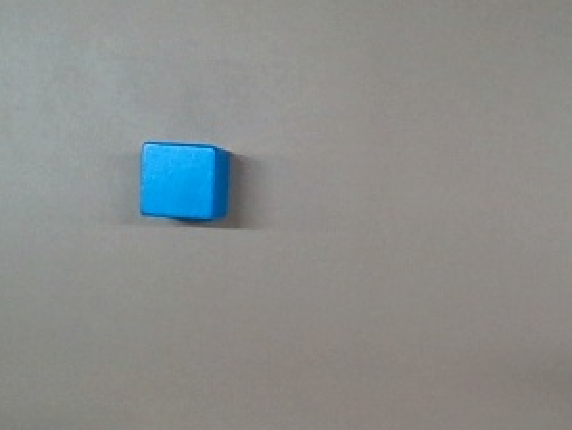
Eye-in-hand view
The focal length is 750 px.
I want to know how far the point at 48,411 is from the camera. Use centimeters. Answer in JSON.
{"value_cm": 57.2}
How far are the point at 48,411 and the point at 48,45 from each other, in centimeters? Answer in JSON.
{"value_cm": 27.1}
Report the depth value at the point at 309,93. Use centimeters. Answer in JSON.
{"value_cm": 54.2}
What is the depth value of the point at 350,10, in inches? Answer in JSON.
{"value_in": 21.1}
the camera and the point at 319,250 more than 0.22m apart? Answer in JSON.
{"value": true}
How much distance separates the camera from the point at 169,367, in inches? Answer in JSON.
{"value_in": 22.0}
